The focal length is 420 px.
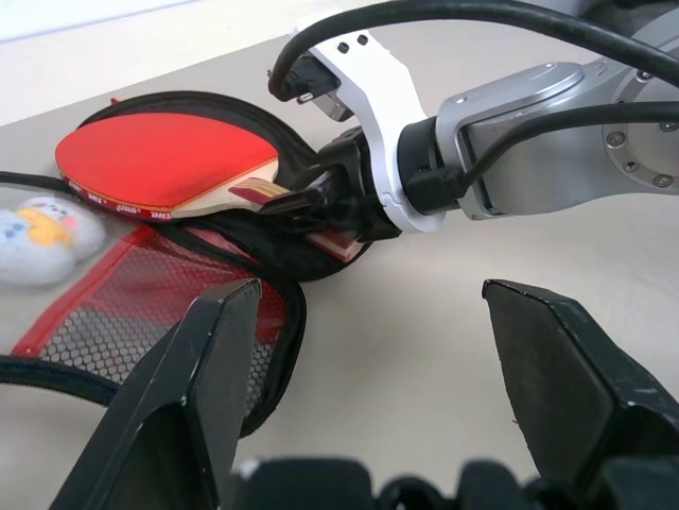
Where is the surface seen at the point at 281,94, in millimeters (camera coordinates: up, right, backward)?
(72, -26, -185)

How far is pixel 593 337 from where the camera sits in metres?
0.069

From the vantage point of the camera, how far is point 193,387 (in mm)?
61

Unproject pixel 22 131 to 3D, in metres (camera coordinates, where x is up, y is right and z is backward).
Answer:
(0.109, -0.273, -0.357)

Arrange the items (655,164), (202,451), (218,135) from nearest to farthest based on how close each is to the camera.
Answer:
(202,451) → (655,164) → (218,135)

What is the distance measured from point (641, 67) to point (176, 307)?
23.7 centimetres

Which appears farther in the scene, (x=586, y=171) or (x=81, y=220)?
(x=81, y=220)

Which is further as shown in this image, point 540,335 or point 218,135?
point 218,135

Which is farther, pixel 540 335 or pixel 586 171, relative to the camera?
pixel 586 171

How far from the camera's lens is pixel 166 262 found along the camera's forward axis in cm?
26.5

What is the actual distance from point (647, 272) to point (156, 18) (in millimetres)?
628

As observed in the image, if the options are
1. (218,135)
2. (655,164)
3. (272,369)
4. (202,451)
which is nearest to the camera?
(202,451)

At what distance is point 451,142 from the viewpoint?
0.588ft

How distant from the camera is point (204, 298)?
0.260 ft

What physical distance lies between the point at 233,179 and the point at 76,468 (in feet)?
0.893

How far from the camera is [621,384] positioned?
61 millimetres

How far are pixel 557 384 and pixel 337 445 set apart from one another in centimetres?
15.8

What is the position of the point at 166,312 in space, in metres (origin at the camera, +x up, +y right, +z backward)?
(-0.032, -0.099, -0.239)

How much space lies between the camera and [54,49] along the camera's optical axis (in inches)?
18.70

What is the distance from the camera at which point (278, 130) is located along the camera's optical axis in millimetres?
373

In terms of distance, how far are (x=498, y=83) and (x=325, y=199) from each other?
96 mm

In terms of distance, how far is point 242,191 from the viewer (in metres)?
0.287

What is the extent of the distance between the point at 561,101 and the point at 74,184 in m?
0.305
